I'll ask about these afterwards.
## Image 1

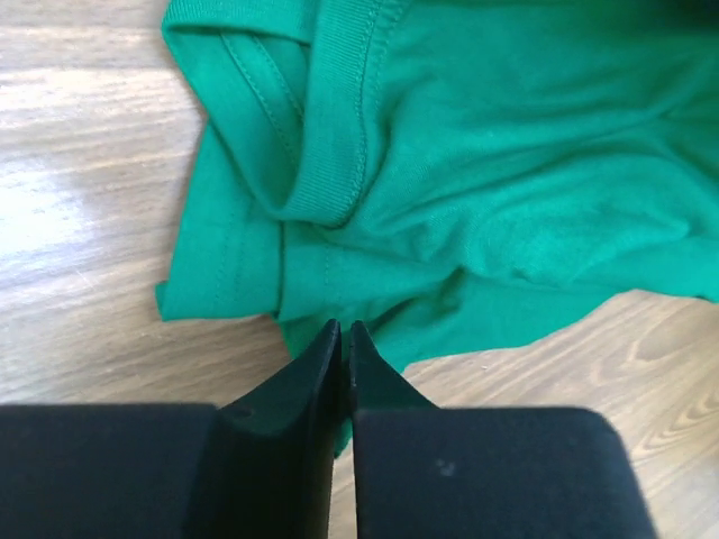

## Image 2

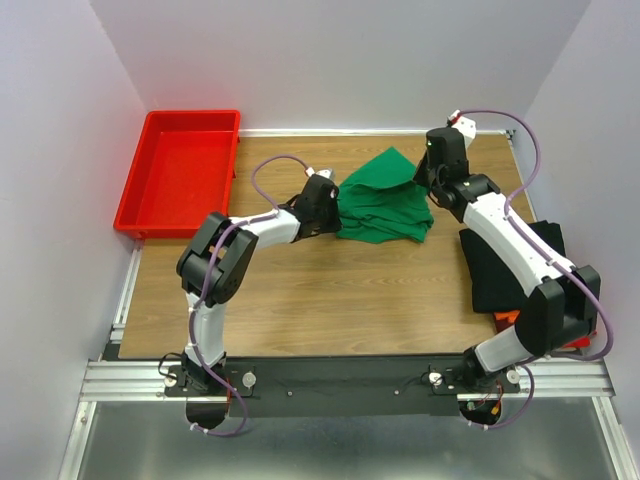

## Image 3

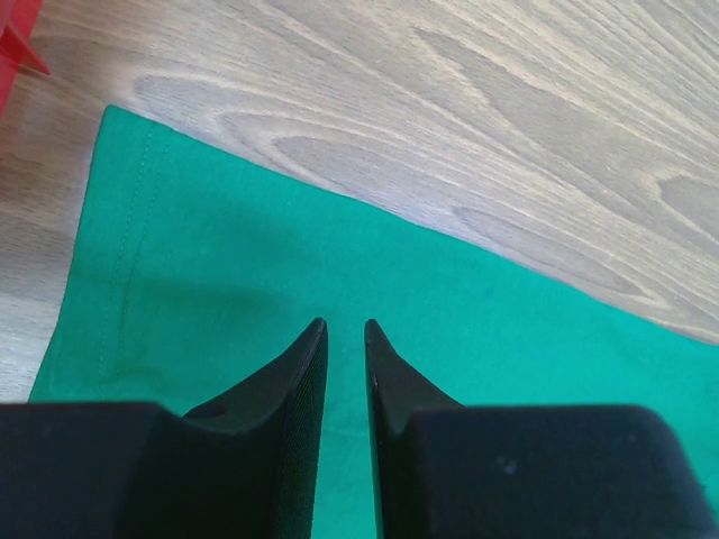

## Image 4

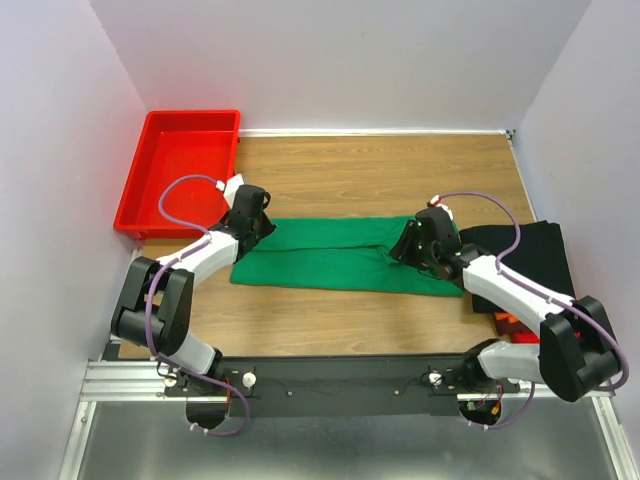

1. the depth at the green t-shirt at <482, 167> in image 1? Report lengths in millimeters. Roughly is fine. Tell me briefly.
About 166 mm from the camera.
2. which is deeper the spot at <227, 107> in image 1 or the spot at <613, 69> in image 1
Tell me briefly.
The spot at <613, 69> in image 1.
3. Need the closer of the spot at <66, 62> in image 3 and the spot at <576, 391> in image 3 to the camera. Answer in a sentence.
The spot at <66, 62> in image 3 is closer to the camera.
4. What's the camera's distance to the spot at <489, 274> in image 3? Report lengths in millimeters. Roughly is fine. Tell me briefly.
Around 234 mm.
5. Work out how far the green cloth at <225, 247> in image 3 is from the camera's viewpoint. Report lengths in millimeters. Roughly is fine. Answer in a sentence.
The depth is 184 mm.
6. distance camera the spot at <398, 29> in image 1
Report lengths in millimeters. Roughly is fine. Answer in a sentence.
Its depth is about 149 mm.
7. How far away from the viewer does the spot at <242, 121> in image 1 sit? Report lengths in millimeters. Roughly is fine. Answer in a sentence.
It's 138 mm away.
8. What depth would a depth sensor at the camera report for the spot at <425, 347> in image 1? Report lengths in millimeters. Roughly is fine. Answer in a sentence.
Its depth is about 183 mm.
